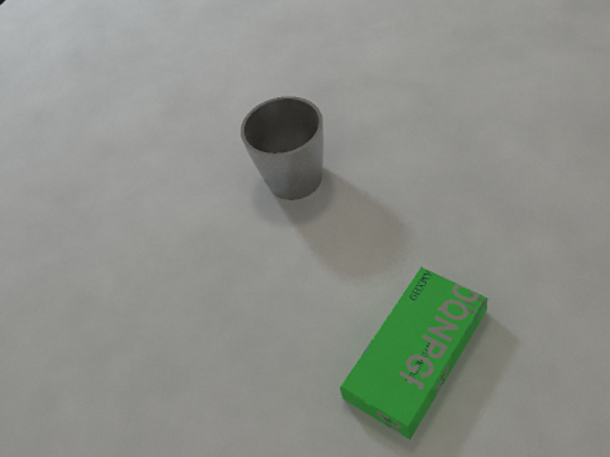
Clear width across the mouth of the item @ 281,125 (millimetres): 45 mm
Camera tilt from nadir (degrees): 38 degrees
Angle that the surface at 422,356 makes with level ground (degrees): 0 degrees
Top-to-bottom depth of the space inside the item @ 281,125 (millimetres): 44 mm
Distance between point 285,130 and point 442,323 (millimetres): 160 mm
